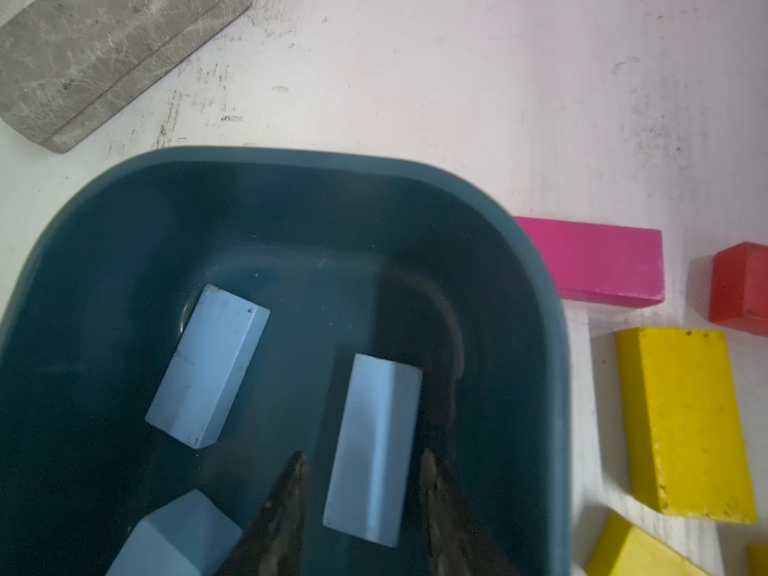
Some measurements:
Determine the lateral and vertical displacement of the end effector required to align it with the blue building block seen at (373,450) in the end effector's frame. 2 mm right and 22 mm down
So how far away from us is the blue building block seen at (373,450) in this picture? 125 mm
